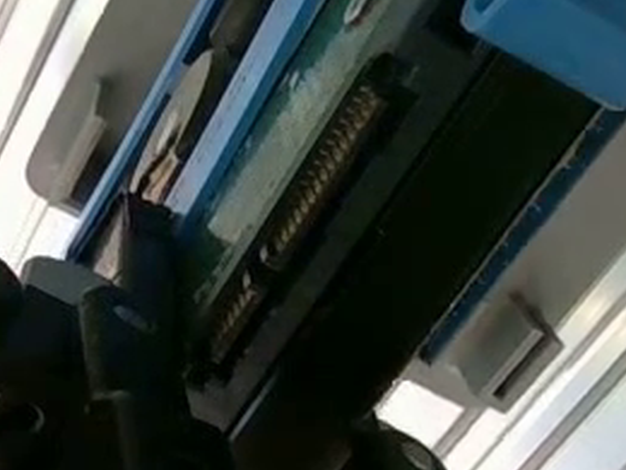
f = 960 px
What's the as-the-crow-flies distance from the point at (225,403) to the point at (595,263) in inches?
11.2 inches
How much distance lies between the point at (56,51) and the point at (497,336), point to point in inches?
7.6 inches
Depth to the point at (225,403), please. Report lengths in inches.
4.8 inches
